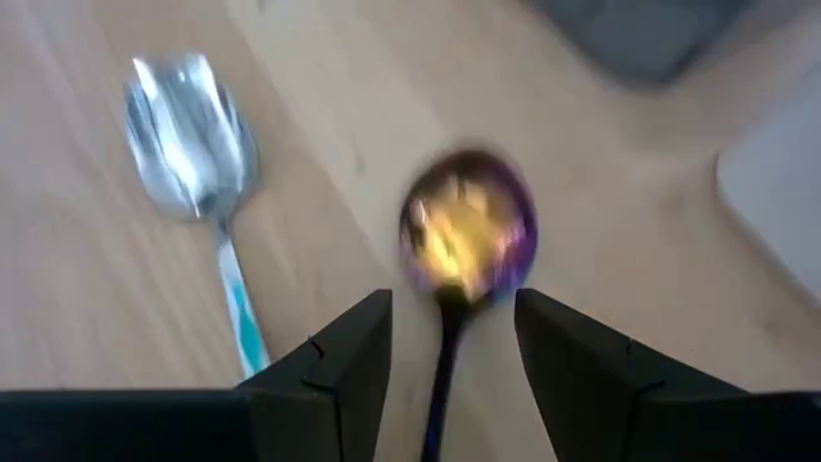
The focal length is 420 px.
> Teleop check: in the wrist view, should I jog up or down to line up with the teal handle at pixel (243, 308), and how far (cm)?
0.7 down
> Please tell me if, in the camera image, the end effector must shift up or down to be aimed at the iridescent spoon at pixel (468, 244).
up
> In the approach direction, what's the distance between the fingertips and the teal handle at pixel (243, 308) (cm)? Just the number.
0.8
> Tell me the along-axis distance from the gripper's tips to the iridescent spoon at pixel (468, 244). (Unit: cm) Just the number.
1.6
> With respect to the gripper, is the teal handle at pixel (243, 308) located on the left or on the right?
left
